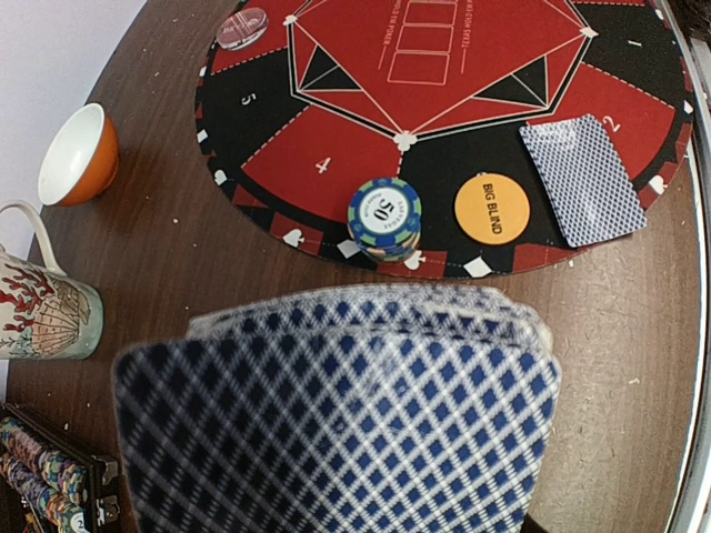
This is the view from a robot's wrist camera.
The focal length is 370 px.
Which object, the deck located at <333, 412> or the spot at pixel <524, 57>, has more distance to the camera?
The spot at pixel <524, 57>.
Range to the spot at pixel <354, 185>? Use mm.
Around 253 mm.
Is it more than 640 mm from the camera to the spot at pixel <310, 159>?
No.
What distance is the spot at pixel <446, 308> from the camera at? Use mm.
Around 54 mm.
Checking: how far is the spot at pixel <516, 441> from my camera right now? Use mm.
Around 45 mm.
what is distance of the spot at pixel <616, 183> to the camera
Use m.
Around 0.201 m.
